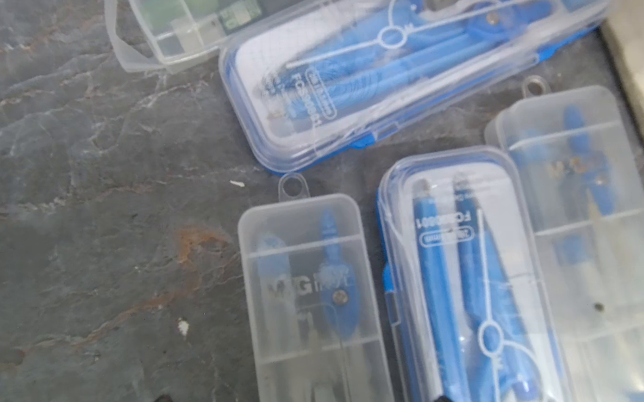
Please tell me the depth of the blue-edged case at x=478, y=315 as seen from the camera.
Looks like 10.3 cm.

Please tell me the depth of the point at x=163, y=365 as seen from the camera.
Around 10.1 cm.

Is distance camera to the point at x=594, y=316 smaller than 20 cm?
yes

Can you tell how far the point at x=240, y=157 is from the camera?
It's roughly 12.1 cm from the lens.

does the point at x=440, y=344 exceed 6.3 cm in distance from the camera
yes

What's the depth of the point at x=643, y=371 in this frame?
11.0 cm, roughly.

